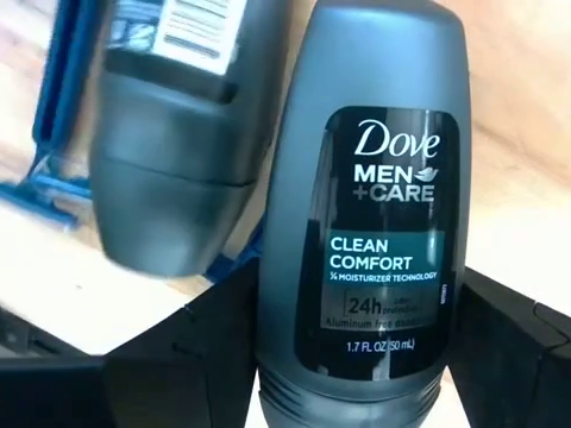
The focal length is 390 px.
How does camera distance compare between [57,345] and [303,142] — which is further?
[57,345]

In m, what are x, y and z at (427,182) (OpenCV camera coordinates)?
(0.025, -0.006, 0.068)

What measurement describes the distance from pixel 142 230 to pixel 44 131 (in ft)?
0.233

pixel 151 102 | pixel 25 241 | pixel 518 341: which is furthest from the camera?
pixel 25 241

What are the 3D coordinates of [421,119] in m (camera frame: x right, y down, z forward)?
(0.024, -0.016, 0.065)

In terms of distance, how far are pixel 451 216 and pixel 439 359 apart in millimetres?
30

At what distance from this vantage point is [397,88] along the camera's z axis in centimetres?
6.4

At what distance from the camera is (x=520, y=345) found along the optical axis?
62mm

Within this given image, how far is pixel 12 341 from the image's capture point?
0.675ft

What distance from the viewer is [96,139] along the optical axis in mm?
100

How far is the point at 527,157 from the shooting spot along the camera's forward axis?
0.346 feet

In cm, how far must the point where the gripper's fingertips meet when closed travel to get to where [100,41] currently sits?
10.7

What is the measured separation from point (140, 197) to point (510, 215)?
10.6 centimetres

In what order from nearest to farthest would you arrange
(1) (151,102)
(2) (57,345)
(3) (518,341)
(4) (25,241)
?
(3) (518,341) < (1) (151,102) < (4) (25,241) < (2) (57,345)

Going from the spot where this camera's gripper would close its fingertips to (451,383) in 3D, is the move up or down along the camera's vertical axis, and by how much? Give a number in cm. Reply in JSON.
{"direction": "down", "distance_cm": 4.9}

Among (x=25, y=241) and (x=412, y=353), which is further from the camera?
(x=25, y=241)

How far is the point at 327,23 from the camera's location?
0.066 metres

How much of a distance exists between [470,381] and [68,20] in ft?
0.484

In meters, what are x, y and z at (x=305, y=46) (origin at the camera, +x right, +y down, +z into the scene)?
(0.004, -0.030, 0.070)

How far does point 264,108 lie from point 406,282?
0.180 feet

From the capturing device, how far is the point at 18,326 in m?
0.205

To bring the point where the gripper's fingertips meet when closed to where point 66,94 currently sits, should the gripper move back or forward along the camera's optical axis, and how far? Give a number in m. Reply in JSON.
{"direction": "forward", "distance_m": 0.025}

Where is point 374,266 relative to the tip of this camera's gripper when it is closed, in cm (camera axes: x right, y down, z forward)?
(-0.4, -0.9, -3.8)

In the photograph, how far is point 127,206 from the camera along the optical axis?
10.1 cm

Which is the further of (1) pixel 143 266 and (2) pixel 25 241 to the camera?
(2) pixel 25 241

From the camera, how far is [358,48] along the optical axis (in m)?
0.064

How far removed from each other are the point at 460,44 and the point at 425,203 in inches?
1.18
